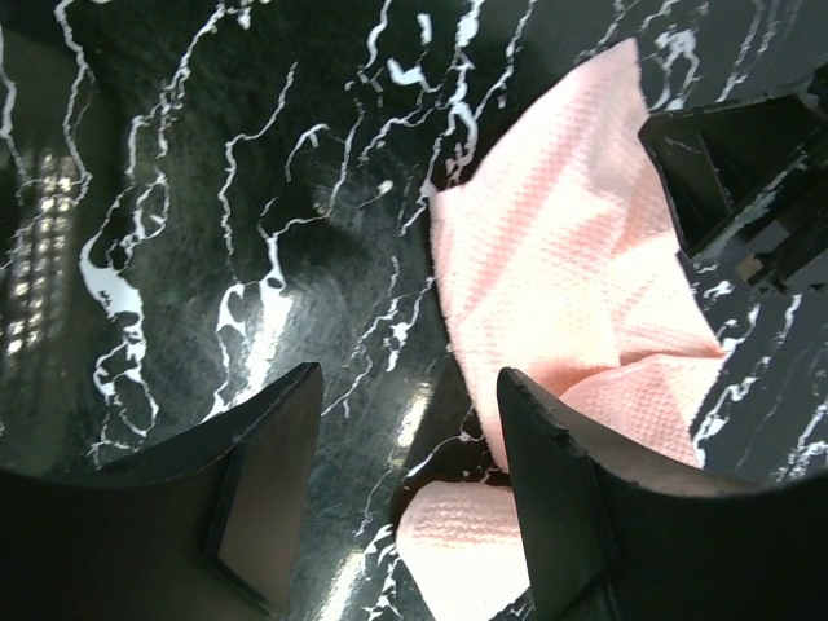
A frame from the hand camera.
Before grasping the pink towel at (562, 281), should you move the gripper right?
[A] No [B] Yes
B
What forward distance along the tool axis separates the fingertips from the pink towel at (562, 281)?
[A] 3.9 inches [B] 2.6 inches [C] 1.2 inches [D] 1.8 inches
A
